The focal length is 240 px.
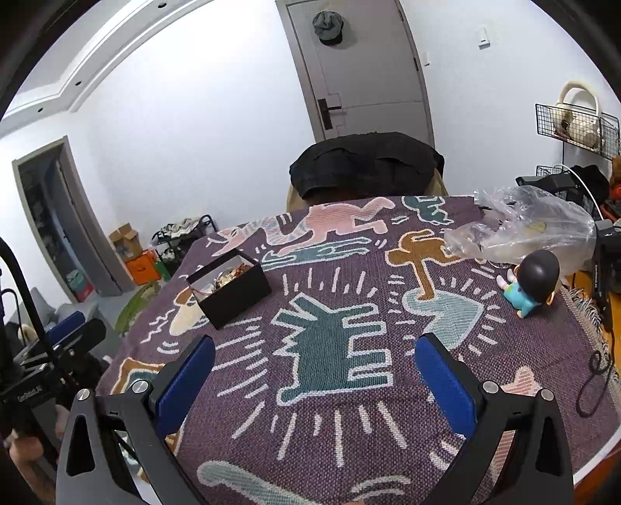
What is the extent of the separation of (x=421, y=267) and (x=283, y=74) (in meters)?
1.67

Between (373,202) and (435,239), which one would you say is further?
(373,202)

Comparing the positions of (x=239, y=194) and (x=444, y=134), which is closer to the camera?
(x=444, y=134)

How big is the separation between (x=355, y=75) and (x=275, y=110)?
62.8cm

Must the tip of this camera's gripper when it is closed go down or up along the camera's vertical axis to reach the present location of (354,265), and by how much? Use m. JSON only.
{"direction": "up", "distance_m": 0.040}

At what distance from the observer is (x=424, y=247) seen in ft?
1.29

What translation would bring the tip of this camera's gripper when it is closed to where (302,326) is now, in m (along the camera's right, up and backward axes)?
(-0.018, -0.043, -0.188)

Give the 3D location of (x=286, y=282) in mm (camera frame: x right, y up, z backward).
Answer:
(-48, -27, -407)

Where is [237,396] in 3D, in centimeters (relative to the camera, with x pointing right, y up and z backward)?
(-9.2, -15.2, -24.4)

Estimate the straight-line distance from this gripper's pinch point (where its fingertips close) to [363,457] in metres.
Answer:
0.14

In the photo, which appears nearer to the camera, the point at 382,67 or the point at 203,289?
the point at 203,289

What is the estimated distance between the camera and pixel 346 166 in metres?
0.70

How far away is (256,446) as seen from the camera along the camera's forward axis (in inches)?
7.41

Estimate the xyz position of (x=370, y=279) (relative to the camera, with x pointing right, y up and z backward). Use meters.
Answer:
(0.086, -0.019, -0.363)

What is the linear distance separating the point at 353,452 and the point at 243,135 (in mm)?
1882

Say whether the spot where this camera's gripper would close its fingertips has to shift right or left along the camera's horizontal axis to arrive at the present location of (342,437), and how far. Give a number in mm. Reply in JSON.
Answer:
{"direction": "right", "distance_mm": 25}

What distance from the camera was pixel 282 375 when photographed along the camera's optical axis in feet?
0.85

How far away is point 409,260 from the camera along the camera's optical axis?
1.236 ft

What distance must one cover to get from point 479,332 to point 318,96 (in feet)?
5.57

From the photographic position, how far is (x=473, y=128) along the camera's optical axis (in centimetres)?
89.1

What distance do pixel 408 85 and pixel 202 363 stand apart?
6.257 feet

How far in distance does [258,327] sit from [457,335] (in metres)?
0.27

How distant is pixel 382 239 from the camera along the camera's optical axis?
0.45 m

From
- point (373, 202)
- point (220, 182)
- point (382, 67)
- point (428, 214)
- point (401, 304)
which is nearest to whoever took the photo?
point (401, 304)

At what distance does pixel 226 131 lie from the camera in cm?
151.4

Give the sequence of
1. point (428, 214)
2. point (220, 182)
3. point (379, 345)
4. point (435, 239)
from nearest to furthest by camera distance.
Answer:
point (379, 345) → point (435, 239) → point (428, 214) → point (220, 182)

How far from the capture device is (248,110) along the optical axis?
1431 millimetres
